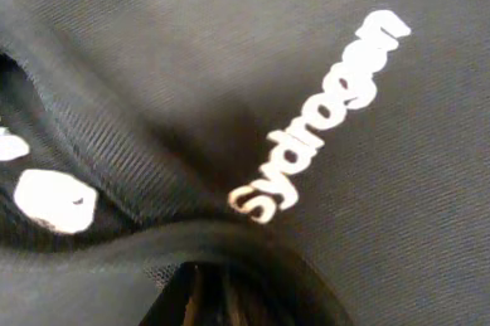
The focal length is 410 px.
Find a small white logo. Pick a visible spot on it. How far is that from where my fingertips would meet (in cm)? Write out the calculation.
Where the fingertips would meet: pixel (209, 285), depth ≈ 9.5 cm
Small white logo: pixel (349, 87), depth ≈ 10.4 cm
Ahead = object depth − fingertip depth = 10.4 − 9.5 = 0.9 cm
Right of the fingertips ≈ 3.6 cm
Down from the fingertips ≈ -4.7 cm
Distance = √(ahead² + right² + down²) = √(0.9² + 3.6² + (-4.7)²) = 6.0 cm
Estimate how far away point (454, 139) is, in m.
0.099
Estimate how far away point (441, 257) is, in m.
0.096
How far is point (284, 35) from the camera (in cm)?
10.7
